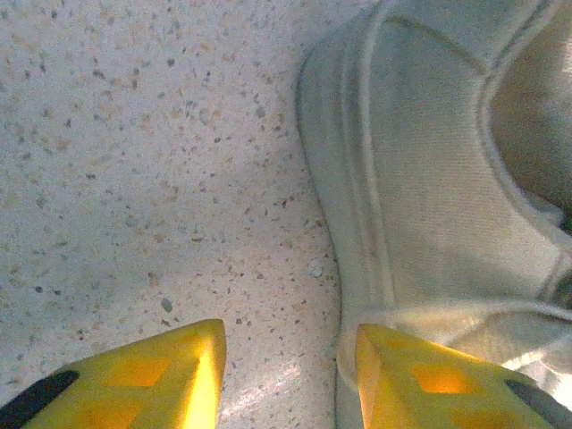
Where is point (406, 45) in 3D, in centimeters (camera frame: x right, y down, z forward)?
(3.7, -5.2, 10.7)

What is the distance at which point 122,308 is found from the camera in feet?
0.408

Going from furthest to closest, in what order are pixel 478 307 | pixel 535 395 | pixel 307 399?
pixel 307 399 > pixel 478 307 > pixel 535 395

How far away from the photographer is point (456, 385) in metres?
0.068

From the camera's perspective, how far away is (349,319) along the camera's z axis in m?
0.147

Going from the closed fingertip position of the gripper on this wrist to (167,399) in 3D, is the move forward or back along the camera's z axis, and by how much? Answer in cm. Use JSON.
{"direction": "back", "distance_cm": 3.6}

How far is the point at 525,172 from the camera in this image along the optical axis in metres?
0.127

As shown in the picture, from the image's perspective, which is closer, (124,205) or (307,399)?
(124,205)

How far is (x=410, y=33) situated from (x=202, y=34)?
7.9 cm

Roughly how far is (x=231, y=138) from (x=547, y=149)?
114mm

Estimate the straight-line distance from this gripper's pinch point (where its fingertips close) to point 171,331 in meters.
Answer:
0.031

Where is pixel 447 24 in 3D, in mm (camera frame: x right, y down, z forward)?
(46, -54, 98)

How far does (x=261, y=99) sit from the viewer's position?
0.479ft

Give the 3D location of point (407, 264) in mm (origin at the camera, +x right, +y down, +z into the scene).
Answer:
(40, 16, 114)

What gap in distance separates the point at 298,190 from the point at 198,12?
0.267 feet

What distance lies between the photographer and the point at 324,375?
0.515 ft

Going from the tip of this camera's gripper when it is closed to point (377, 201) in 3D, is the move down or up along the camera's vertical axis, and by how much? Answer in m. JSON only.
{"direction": "up", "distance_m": 0.038}

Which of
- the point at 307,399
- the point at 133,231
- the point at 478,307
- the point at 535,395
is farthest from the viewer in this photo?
the point at 307,399

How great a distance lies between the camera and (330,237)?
15.9 centimetres

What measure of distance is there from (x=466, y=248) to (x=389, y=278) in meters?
0.028

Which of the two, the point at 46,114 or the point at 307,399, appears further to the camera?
the point at 307,399

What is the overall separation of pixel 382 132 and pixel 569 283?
7.1cm

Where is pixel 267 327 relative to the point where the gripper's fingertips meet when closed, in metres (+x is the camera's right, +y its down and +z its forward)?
(-0.009, 0.014, 0.053)

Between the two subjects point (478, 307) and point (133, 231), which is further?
point (133, 231)

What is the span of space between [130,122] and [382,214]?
0.314 ft

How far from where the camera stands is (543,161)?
119mm

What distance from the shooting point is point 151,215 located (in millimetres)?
129
